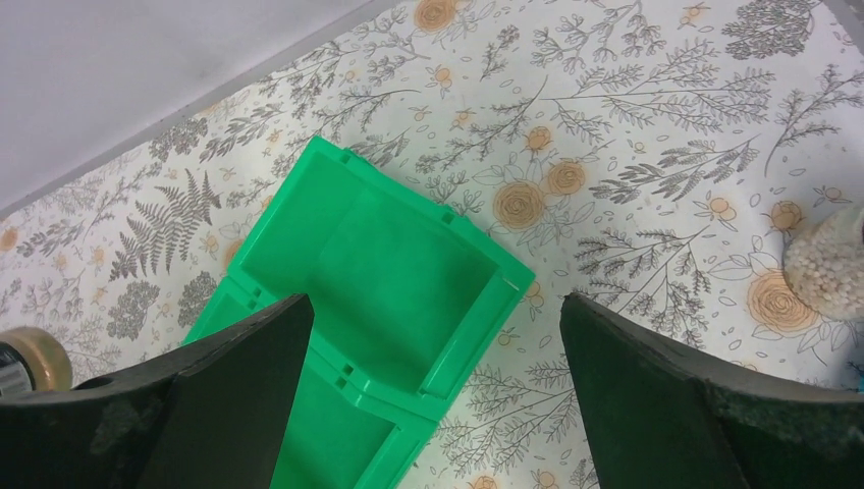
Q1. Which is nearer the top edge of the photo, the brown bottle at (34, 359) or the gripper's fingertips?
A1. the gripper's fingertips

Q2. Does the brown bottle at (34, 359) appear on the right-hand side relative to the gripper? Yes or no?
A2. no

